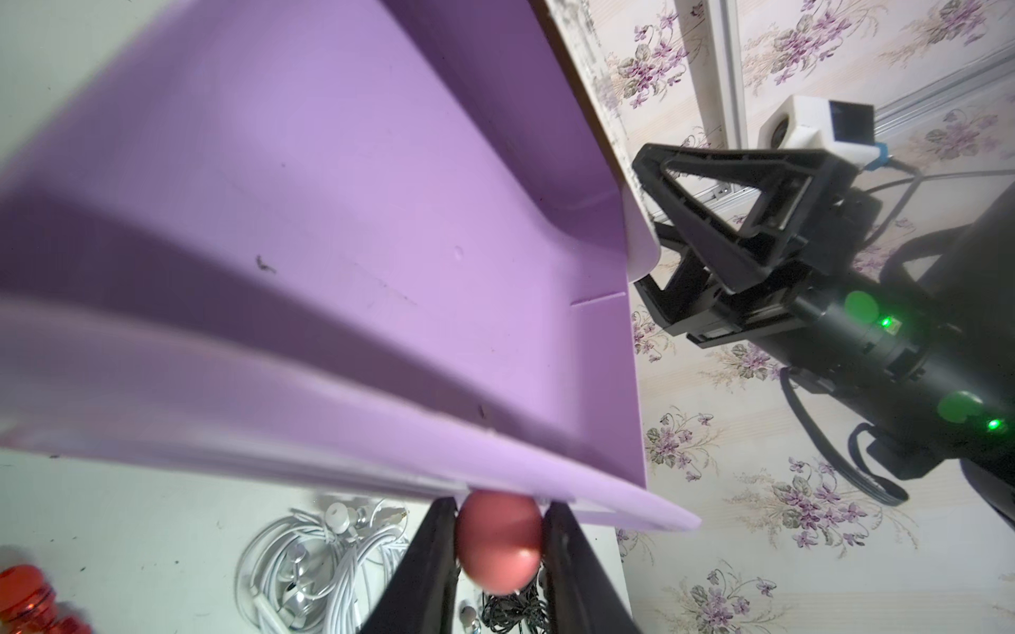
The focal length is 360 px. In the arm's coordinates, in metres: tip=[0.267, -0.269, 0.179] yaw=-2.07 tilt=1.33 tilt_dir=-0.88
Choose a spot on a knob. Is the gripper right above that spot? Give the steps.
Knob: pixel (496, 548)
Spot straight below the gripper: (501, 514)
Error right in the image ~ -0.007 m
Error up in the image ~ -0.008 m
Image right, in the arm's axes = (cos(yaw), sin(yaw)) = (cos(-2.07), sin(-2.07)) = (-0.479, -0.878)
Image up, in the arm's axes = (-sin(yaw), cos(yaw)) = (0.878, -0.479)
Move = error right * image right + error up * image up = -0.007 * (-0.479, -0.878) + (-0.008) * (0.878, -0.479) = (-0.004, 0.010) m
New position = tip + move = (0.267, -0.269) + (-0.004, 0.010) = (0.263, -0.259) m
Distance to move = sqrt((-0.004)**2 + 0.010**2) = 0.011 m
Lined up (within 0.02 m)? 0.011 < 0.02, so yes
